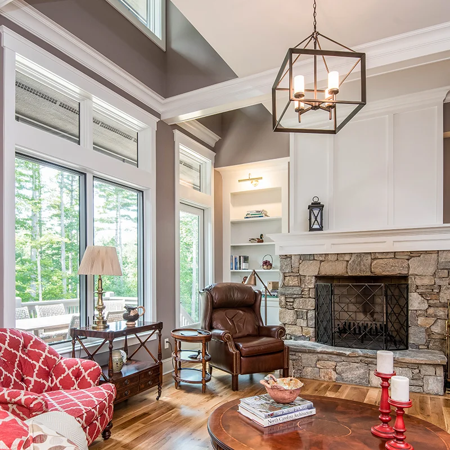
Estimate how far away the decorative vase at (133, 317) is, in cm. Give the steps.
Edge pixels: (123, 313), (144, 313)
Physical size: about 20.0 cm
Size in the image = 144 - 123 = 21 px
Focal length: about 380 px
Distance from the camera = focal length * physical size / size in the image = 380 * 20.0 / 21 = 361.9 cm
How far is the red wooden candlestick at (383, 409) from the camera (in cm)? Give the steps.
Edge pixels: (386, 374), (382, 438)
Physical size: about 33.5 cm
Size in the image = sqrt((386 - 382)^2 + (438 - 374)^2) = 64 px
Distance from the camera = focal length * physical size / size in the image = 380 * 33.5 / 64 = 198.9 cm
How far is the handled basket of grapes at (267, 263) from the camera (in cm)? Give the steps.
Edge pixels: (267, 254), (267, 269)
Physical size: about 23.5 cm
Size in the image = 269 - 254 = 15 px
Distance from the camera = focal length * physical size / size in the image = 380 * 23.5 / 15 = 595.3 cm
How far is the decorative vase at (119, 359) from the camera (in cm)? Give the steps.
Edge pixels: (119, 349), (119, 372)
Physical size: about 19.2 cm
Size in the image = 372 - 349 = 23 px
Distance from the camera = focal length * physical size / size in the image = 380 * 19.2 / 23 = 317.2 cm
